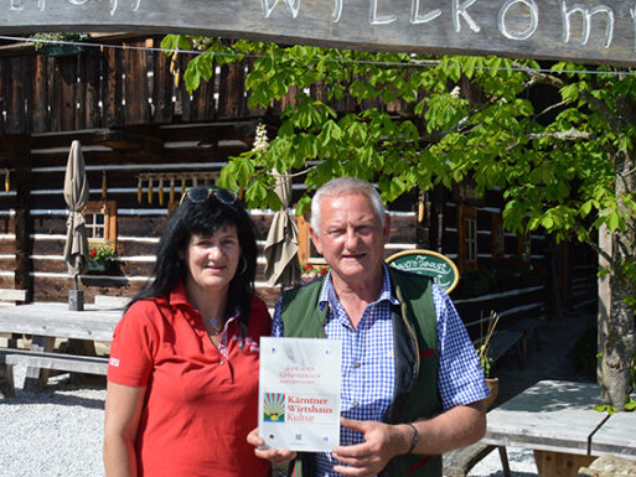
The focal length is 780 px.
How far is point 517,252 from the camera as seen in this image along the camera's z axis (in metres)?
16.2

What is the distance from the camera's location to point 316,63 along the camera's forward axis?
616 centimetres

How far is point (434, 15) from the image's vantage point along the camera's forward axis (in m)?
2.84

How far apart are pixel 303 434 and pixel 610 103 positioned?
19.8ft

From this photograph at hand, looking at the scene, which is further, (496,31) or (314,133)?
(314,133)

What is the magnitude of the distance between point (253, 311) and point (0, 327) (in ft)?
25.7

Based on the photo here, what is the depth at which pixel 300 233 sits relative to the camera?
10.9 metres

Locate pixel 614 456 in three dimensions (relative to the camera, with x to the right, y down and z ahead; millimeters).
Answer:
(1656, 1225, 4390)

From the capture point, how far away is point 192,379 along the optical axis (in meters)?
2.23

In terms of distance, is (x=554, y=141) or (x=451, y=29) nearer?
(x=451, y=29)

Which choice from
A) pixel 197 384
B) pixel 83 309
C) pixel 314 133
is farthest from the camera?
pixel 83 309

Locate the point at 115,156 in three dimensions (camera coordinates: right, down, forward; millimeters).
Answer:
(-3360, -1357, 12814)

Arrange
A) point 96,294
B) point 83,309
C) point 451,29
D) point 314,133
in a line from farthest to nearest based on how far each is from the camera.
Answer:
point 96,294 → point 83,309 → point 314,133 → point 451,29

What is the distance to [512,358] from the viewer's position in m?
12.6

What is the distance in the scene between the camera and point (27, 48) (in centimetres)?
1212

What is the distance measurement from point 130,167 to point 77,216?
2257 millimetres

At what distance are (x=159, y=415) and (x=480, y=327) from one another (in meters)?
9.64

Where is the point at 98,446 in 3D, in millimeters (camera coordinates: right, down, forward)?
(-2147, 2037, 7388)

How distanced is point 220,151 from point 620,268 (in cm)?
654

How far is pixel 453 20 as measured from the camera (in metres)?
2.85

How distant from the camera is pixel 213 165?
12017mm

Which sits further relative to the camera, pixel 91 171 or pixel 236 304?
pixel 91 171

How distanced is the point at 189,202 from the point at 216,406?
2.10 ft
